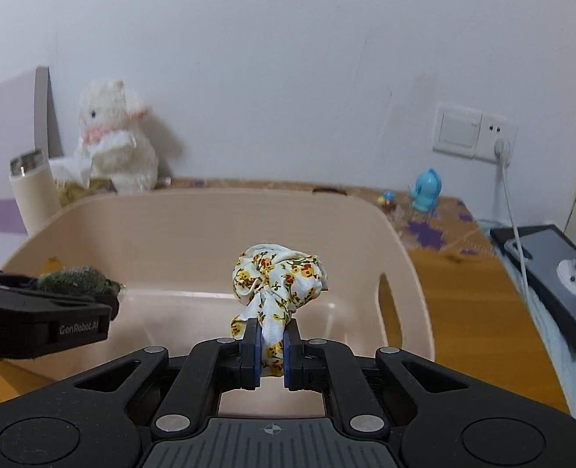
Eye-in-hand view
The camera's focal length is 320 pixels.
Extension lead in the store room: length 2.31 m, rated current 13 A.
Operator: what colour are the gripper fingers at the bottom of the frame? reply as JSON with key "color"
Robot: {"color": "black"}
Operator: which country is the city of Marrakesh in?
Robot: Marrakesh is in Morocco.
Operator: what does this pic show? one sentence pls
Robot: A black gripper with a floral-patterned cloth between its fingers at a big beige tub on a wooden table.
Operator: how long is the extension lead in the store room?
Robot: 2.31 m
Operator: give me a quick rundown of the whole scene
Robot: A large beige plastic tub sits on a wooden table, with a patterned cloth at the gripper's fingertips in front of it. Behind the tub are a fluffy white toy, a pale cylindrical container and a small blue item. A plain light wall with sockets and a plugged-in cable is in the background.
Operator: Camera-wise, the fluffy white toy @ (113, 148) or the big beige tub @ (203, 223), which is closer?
Robot: The big beige tub
